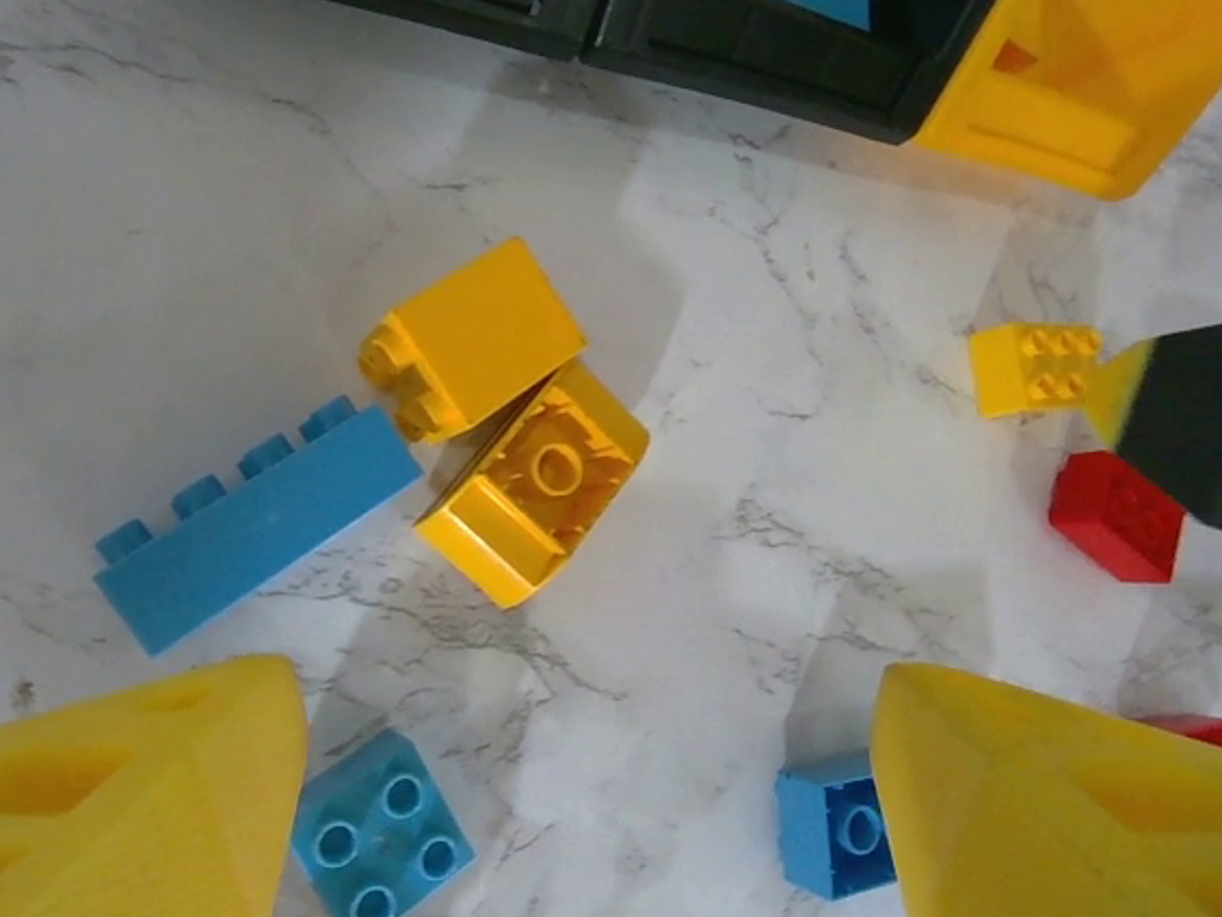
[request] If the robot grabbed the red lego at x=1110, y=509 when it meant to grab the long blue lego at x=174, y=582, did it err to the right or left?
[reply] right
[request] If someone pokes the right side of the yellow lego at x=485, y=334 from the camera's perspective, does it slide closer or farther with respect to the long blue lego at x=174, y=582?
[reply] closer
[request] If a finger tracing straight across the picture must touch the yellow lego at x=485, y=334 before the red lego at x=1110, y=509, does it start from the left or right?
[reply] left
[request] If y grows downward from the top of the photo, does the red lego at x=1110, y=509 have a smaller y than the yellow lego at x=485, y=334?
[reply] no
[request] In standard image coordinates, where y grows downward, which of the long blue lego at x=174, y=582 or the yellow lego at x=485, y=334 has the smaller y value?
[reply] the yellow lego
